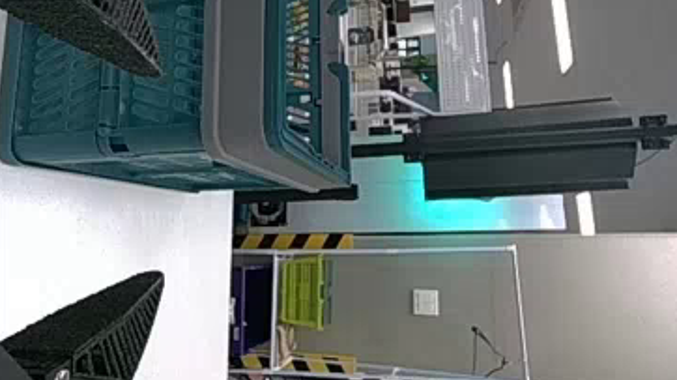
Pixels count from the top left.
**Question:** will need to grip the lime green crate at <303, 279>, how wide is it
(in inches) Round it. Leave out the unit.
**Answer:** 8

